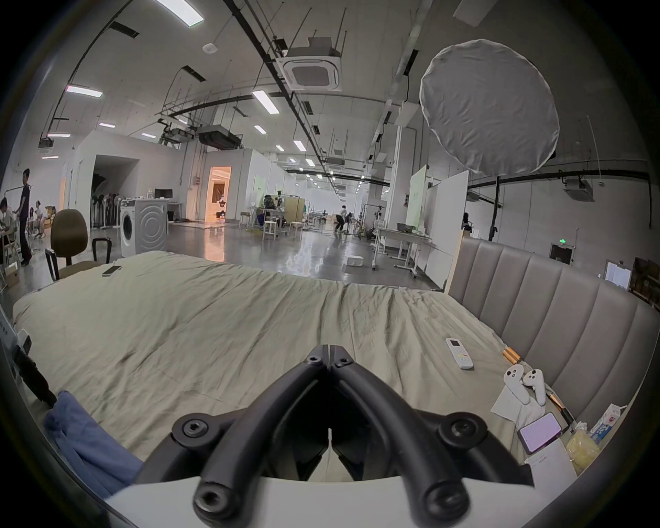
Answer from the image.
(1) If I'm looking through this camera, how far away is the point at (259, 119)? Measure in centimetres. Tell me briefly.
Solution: From where the picture was taken, the point at (259, 119) is about 571.4 cm away.
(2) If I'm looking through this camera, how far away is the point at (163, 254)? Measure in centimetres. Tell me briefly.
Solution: From where the picture was taken, the point at (163, 254) is about 95.8 cm away.
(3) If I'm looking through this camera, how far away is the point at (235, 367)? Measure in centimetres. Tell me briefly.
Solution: From where the picture was taken, the point at (235, 367) is about 34.8 cm away.
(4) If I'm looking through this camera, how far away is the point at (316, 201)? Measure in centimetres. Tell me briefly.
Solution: From where the picture was taken, the point at (316, 201) is about 721.7 cm away.
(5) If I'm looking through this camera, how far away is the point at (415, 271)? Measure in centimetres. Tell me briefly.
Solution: From where the picture was taken, the point at (415, 271) is about 333.7 cm away.
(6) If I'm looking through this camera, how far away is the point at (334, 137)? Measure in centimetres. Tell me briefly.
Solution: From where the picture was taken, the point at (334, 137) is about 687.5 cm away.
